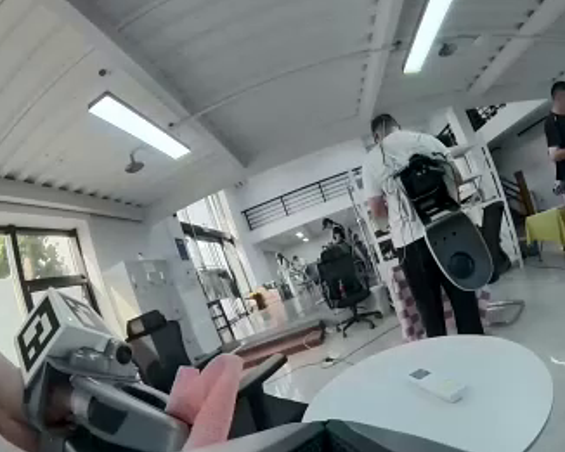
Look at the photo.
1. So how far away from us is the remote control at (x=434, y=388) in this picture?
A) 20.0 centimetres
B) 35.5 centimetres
B
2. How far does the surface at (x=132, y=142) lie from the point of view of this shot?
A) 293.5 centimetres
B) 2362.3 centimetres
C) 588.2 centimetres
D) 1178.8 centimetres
A
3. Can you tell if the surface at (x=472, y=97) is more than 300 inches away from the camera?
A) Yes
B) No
B
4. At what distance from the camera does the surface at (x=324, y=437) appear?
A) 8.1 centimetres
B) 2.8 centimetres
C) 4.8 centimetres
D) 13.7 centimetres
A
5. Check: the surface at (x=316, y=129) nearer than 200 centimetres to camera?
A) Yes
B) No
B
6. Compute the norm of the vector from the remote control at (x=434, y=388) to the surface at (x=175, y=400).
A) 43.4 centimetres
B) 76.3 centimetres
A
